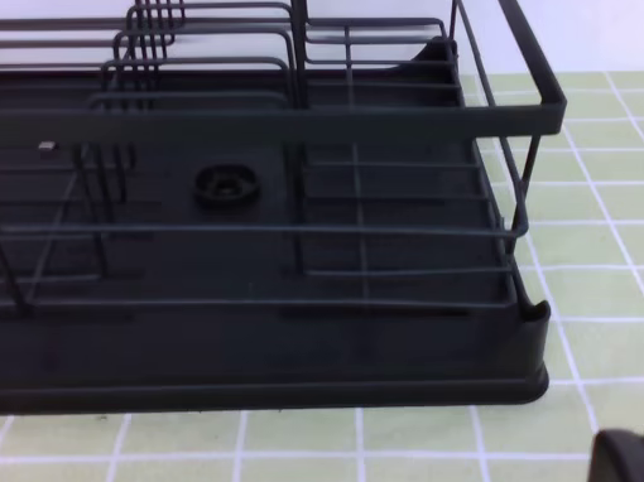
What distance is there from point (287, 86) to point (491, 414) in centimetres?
29.7

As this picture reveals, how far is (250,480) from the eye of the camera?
0.310 meters

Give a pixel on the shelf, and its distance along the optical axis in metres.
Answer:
[317,289], 0.388 metres

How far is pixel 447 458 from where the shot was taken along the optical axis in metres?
0.320

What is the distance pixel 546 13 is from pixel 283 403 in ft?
1.276

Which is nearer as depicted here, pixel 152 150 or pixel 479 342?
pixel 479 342

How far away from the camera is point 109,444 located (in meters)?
0.324

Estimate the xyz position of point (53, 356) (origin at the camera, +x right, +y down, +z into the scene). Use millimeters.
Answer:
(-123, 53, 352)

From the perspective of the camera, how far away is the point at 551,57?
607 mm

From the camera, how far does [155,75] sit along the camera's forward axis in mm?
569

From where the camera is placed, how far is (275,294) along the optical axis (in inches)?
15.17

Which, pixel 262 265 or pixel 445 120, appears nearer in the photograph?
pixel 445 120

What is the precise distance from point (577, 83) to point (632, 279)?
227 millimetres

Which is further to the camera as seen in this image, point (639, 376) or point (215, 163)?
point (215, 163)

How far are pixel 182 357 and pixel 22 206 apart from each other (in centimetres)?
15.8

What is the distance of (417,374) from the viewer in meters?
0.343

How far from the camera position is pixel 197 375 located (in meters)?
0.344

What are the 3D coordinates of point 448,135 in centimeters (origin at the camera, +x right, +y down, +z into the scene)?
(4.7, -3.9, 28.9)
